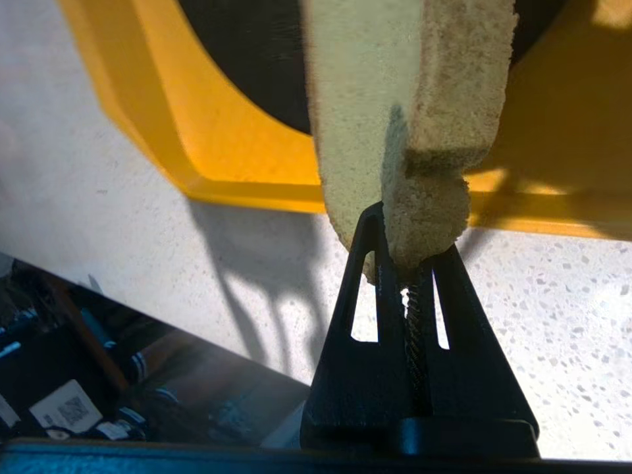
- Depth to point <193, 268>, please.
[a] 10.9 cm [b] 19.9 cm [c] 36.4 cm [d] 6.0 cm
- c
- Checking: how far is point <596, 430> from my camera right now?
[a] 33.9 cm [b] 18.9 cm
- b
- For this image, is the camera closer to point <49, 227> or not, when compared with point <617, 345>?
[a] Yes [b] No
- b
